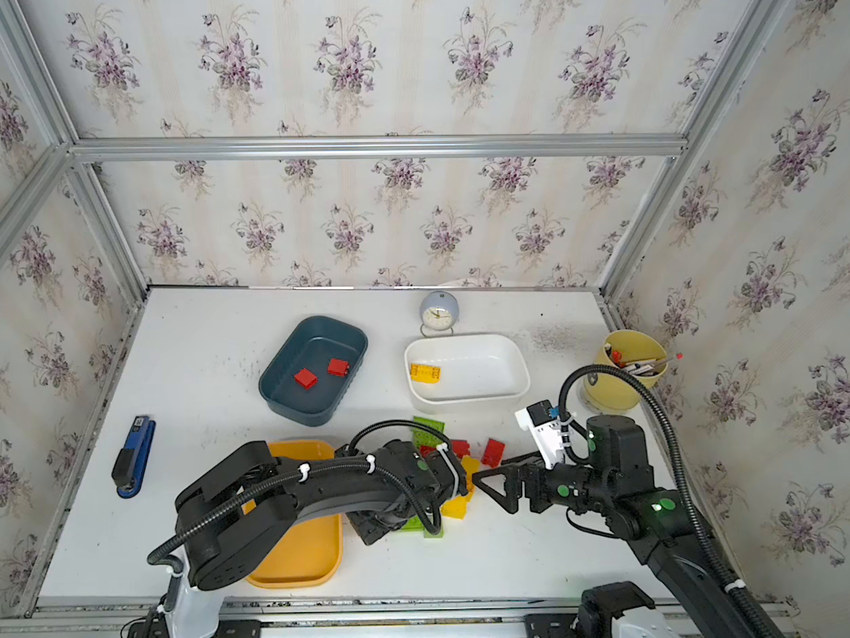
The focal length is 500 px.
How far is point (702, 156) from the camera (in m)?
0.981
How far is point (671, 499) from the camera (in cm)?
56.7
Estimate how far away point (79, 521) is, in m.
0.875
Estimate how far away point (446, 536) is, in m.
0.857
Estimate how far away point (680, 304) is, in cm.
105.2
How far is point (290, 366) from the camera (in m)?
1.065
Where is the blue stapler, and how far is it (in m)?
(128, 471), 0.885 m
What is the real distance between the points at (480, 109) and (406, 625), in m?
0.933
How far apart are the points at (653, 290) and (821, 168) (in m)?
0.423
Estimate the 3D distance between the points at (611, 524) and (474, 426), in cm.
40.5
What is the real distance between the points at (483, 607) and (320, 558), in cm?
27.5
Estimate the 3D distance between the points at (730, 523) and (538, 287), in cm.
64.1
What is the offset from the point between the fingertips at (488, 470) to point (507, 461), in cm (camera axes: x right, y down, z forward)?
3.8, -0.7, 2.8
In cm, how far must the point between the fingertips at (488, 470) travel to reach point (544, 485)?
10.4
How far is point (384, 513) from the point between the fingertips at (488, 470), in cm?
18.7
